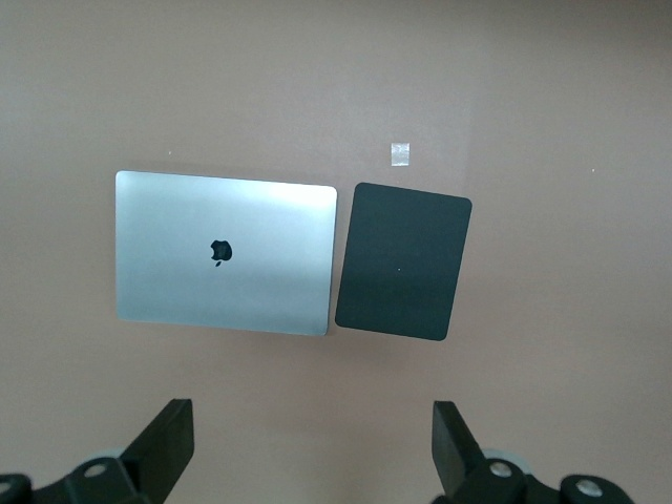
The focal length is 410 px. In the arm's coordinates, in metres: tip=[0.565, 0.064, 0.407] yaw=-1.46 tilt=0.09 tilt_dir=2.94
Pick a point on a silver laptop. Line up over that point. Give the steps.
Silver laptop: at (221, 252)
Going straight down, the gripper lands at: (340, 250)
Offset right in the image ≈ -0.164 m
Offset up in the image ≈ 0.001 m
Image right, in the arm's axes = (cos(yaw), sin(yaw)) = (cos(-1.46), sin(-1.46)) = (0.111, -0.994)
Image up, in the arm's axes = (-sin(yaw), cos(yaw)) = (0.994, 0.111)
Move = offset right · image right + offset up · image up = -0.164 · (0.111, -0.994) + 0.001 · (0.994, 0.111) = (-0.017, 0.163) m
Goal = tip + move = (0.565, 0.064) + (-0.017, 0.163) = (0.548, 0.227) m
Length of the move = √((-0.017)² + 0.163²) = 0.164 m
Lined up already (within 0.02 m)? 0.164 ≥ 0.02, so no
